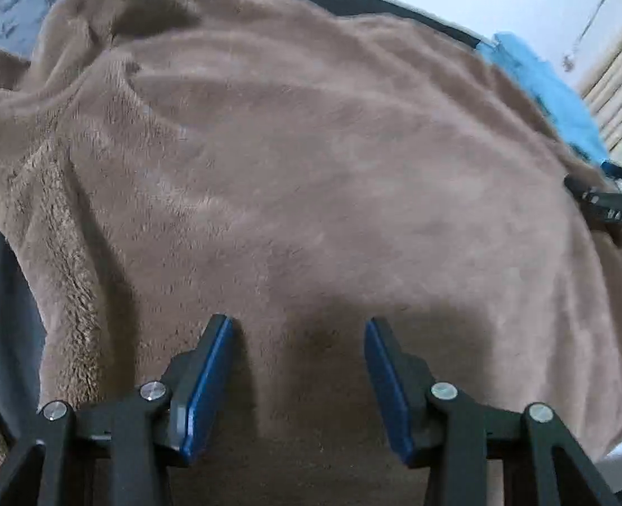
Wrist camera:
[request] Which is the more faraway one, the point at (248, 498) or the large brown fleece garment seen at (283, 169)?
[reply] The large brown fleece garment seen at (283, 169).
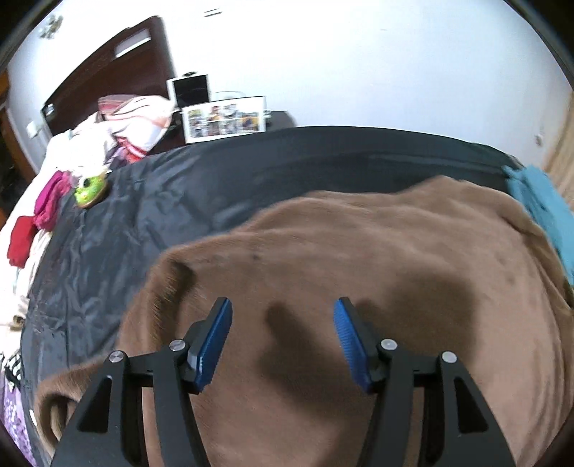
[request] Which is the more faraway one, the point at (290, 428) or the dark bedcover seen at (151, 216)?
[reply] The dark bedcover seen at (151, 216).
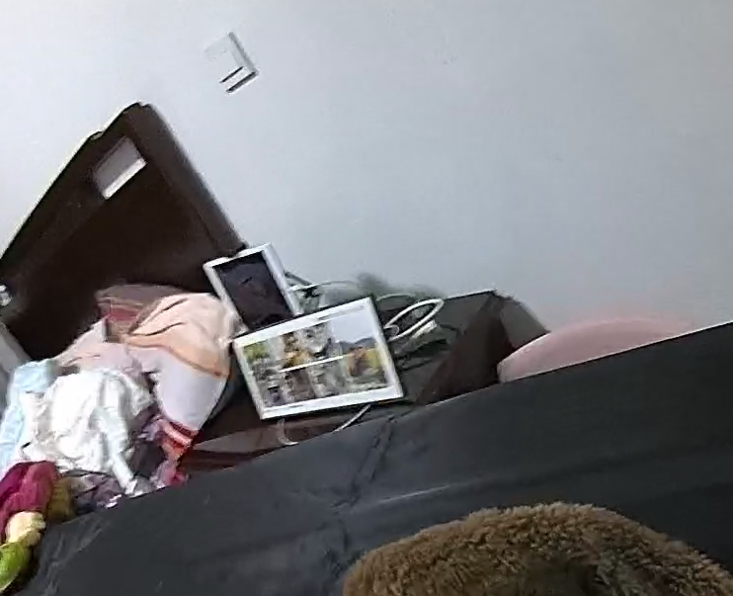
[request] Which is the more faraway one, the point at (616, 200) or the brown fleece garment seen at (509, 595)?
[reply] The point at (616, 200).
